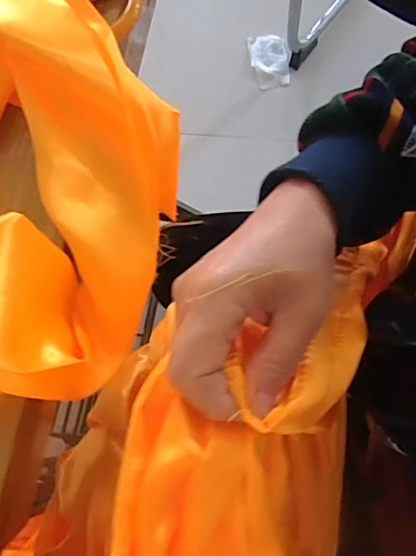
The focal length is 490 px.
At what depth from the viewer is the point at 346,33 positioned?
1.149 metres

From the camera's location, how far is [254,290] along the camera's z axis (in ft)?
0.710

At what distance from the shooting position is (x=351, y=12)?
1.096 metres

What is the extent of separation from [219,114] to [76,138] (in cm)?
87.6

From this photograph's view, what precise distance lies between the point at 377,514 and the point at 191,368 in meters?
0.261

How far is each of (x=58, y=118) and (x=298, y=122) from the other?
3.148ft

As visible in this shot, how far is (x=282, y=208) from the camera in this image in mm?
245

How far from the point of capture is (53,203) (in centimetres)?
30.5

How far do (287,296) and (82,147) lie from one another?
0.556 feet

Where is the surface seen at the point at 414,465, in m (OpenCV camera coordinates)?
(0.146, 0.132, 0.330)

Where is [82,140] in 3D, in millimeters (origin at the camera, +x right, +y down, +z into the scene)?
(-74, -85, 313)

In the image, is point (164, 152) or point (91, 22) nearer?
point (91, 22)

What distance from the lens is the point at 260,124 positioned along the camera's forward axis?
3.783 feet

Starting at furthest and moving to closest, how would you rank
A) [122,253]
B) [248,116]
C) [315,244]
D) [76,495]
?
1. [248,116]
2. [76,495]
3. [122,253]
4. [315,244]

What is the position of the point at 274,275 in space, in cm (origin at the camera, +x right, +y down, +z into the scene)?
(3.1, -0.1, 22.0)

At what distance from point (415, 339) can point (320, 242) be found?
7.6 cm

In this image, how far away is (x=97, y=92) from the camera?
30.3cm

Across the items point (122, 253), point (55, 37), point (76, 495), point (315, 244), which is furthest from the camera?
point (76, 495)

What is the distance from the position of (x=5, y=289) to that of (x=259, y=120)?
101.0 centimetres

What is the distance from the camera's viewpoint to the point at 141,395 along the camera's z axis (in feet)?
0.724

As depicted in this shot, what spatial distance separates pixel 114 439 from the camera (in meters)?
0.445

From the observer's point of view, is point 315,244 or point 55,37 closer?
point 315,244

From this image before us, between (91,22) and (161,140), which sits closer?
(91,22)
